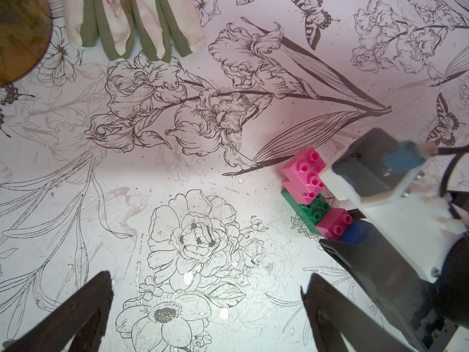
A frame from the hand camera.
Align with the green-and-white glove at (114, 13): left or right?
From what I can see, left.
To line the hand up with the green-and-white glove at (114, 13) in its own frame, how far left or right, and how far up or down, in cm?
It's 10.6 cm to the left and 13.6 cm up.
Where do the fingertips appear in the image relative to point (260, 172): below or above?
The fingertips appear below point (260, 172) in the image.
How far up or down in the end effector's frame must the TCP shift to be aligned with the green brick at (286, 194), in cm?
The gripper's vertical error to the green brick at (286, 194), expressed in its own frame, is 4.3 cm down.
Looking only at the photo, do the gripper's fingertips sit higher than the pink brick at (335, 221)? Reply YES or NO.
NO.
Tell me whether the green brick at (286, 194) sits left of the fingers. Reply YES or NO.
NO.
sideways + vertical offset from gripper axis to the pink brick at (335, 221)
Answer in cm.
The alignment correction needed for the pink brick at (335, 221) in the gripper frame is 13.4 cm to the right and 5.1 cm down.
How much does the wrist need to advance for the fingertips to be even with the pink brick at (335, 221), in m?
About 0.103 m, forward only.
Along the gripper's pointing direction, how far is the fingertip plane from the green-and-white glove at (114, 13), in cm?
Approximately 20.8 cm.
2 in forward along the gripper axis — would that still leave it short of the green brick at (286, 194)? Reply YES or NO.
YES.
